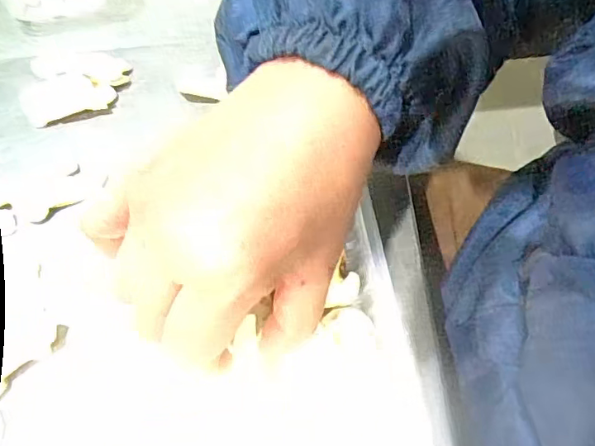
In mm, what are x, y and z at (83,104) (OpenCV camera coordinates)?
(-164, -91, 397)

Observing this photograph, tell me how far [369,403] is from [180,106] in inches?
10.23

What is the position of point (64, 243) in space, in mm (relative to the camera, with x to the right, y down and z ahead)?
(-152, 13, 337)

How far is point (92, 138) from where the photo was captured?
0.386 metres

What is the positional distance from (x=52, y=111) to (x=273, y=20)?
10.37 inches

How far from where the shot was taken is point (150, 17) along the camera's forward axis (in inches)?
18.72

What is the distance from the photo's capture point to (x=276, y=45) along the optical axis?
0.665 feet

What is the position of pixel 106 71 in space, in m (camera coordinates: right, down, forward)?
(-0.154, -0.122, 0.415)

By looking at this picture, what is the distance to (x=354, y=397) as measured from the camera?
0.268 m

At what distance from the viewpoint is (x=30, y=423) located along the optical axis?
11.37 inches

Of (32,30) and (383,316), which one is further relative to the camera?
(32,30)

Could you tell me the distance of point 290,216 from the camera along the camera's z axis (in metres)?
0.185

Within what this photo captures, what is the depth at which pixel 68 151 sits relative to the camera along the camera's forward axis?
37.9 cm

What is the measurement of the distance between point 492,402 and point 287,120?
193 millimetres

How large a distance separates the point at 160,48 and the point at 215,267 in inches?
12.78

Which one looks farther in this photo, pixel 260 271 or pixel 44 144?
pixel 44 144

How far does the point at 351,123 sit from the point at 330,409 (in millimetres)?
153

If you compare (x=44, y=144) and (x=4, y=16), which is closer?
(x=44, y=144)

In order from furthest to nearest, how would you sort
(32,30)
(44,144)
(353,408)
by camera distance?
(32,30), (44,144), (353,408)

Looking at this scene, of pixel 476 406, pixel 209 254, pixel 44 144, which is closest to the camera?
pixel 209 254

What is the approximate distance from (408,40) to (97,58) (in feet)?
1.059

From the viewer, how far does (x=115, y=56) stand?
43.4cm

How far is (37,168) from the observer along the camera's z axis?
371mm
